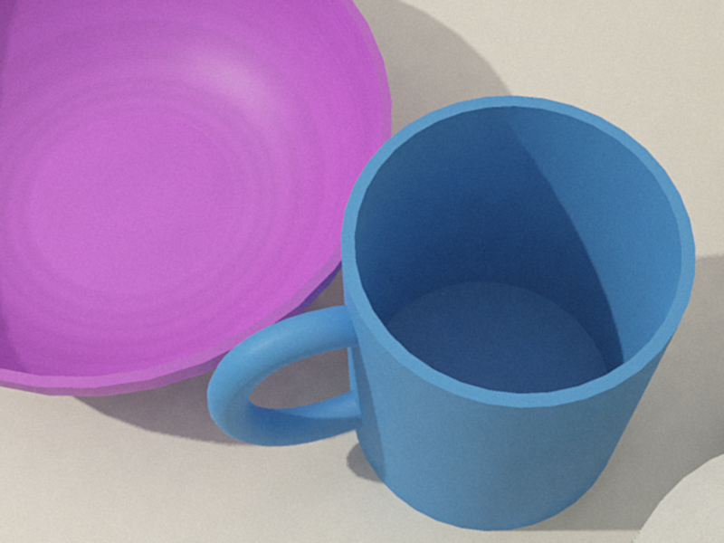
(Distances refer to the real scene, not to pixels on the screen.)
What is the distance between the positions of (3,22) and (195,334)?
122 millimetres

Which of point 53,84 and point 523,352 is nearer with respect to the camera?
point 523,352

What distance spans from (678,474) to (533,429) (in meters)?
0.10

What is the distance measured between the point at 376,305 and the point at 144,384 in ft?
0.23

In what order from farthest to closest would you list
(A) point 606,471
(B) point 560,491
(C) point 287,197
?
(C) point 287,197 → (A) point 606,471 → (B) point 560,491

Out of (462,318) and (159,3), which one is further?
(159,3)

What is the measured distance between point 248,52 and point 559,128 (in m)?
0.14

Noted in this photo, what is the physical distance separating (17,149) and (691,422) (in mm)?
223

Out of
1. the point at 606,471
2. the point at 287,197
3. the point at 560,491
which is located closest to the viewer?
the point at 560,491

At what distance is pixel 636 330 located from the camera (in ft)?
1.04

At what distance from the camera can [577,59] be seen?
1.342 feet

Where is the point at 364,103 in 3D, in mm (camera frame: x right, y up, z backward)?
(1, 49, -360)

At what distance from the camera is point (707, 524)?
0.602ft

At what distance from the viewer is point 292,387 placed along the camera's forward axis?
1.173ft

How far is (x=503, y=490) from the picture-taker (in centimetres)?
30.4

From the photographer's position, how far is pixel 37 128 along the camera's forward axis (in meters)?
0.39

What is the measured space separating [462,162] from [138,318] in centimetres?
11.5

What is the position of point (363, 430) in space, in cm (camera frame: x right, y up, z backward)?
(0.0, -4.3, -33.0)

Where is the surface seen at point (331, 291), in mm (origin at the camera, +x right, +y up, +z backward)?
(-9, -6, -372)

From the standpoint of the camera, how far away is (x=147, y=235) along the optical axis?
1.236 feet

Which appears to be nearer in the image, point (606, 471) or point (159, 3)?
point (606, 471)

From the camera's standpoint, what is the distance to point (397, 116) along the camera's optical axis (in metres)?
0.40

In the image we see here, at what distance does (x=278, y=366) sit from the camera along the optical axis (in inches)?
10.88
